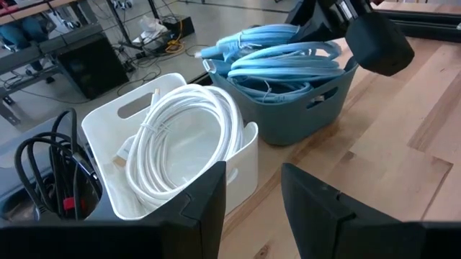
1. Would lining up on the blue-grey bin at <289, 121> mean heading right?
Yes.
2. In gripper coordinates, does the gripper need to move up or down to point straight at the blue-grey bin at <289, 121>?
Down.
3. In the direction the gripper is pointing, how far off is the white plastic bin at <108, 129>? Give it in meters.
Around 0.191 m.
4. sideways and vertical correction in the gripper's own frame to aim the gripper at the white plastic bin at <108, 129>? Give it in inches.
Left by 6.9 in, then down by 1.8 in.
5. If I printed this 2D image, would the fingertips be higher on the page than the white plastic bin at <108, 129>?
No.
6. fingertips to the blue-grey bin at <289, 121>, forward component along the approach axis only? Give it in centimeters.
Around 15.8 cm.
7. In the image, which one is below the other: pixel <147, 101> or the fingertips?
The fingertips.
